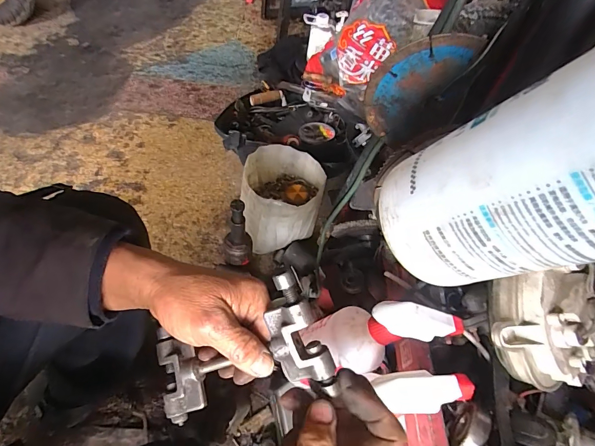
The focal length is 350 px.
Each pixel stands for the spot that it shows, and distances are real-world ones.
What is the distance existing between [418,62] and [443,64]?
19mm

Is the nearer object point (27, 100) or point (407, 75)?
point (407, 75)

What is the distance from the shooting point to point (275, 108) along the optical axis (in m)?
1.106

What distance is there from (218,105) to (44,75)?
64.7cm

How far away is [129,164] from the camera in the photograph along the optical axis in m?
1.007

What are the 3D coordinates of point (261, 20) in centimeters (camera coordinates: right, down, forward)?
(-17.4, -95.6, 165.2)

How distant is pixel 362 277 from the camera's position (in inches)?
18.68

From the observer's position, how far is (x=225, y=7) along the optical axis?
66.70 inches

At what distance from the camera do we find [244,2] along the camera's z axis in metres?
1.757

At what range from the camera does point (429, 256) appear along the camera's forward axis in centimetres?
16.3

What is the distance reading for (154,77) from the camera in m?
1.272

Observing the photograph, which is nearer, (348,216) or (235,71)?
(348,216)

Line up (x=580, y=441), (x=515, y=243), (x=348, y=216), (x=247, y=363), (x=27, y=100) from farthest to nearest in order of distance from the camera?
(x=27, y=100) > (x=348, y=216) > (x=580, y=441) > (x=247, y=363) > (x=515, y=243)

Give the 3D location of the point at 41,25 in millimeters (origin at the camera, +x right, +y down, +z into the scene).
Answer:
(-1029, -795, 1353)

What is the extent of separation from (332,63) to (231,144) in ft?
1.735

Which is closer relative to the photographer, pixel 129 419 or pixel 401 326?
pixel 401 326

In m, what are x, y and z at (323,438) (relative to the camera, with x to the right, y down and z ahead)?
(0.016, 0.137, 0.226)

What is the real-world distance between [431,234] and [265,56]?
1.478m

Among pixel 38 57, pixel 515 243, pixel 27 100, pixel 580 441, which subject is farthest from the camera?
pixel 38 57

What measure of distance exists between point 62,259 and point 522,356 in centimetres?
36.7

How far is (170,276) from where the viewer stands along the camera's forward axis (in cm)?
25.7

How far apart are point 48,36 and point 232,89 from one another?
809 millimetres

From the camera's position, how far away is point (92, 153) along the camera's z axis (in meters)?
1.015
